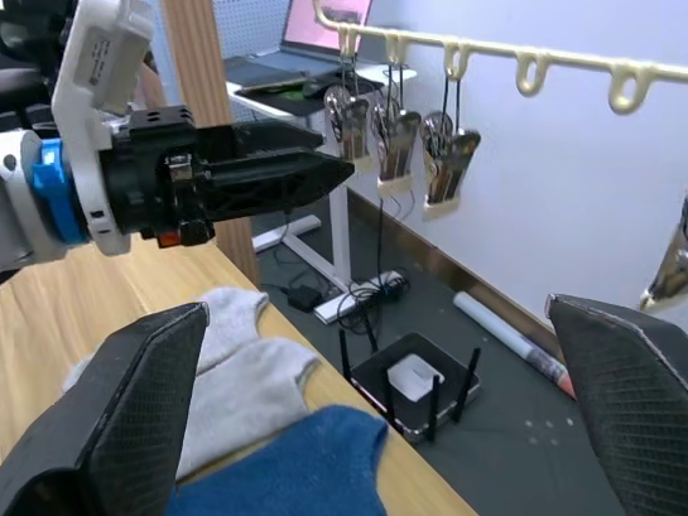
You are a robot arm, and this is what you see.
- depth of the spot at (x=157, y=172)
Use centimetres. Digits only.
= 22.6
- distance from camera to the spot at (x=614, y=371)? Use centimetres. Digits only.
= 8.3
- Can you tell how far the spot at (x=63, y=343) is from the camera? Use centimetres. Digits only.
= 45.1
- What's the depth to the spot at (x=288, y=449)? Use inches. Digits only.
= 13.4
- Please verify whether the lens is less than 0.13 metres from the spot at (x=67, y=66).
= nope
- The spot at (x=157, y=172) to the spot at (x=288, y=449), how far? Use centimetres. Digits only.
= 21.4
